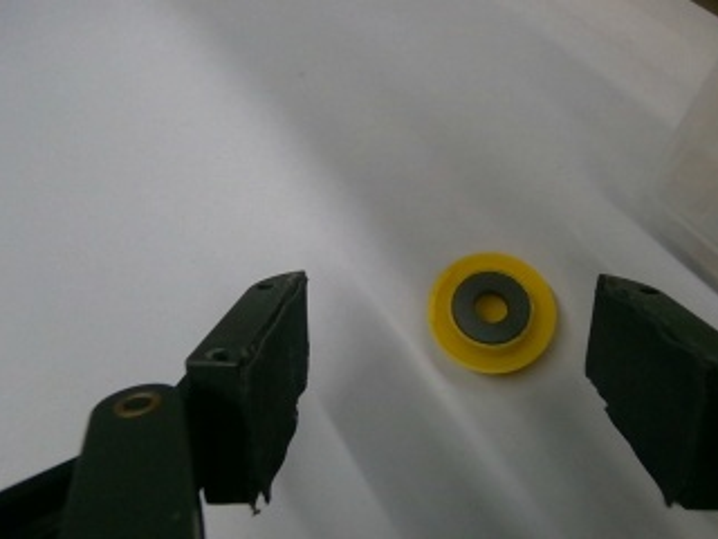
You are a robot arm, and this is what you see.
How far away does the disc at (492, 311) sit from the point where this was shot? 0.11m
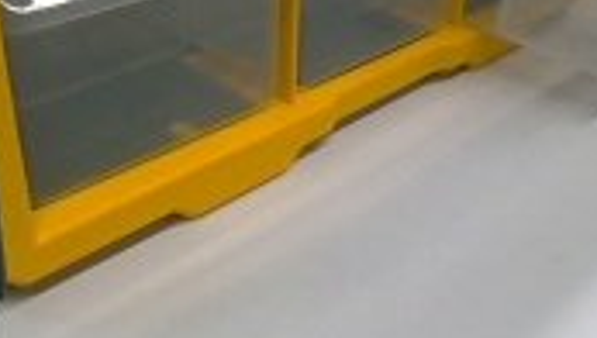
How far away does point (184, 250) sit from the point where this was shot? 0.27m
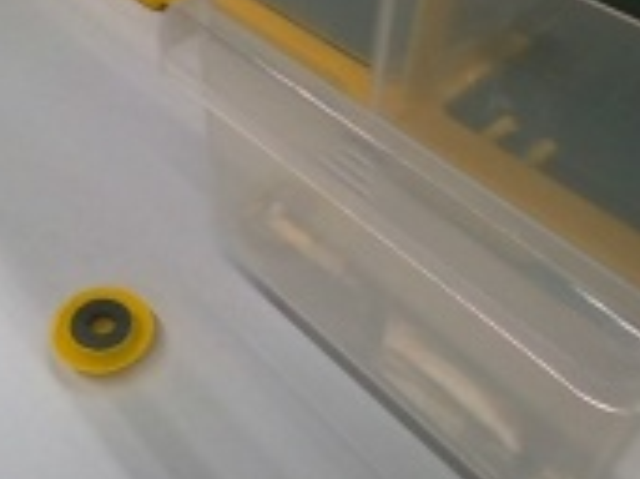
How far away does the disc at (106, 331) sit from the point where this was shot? 0.23m
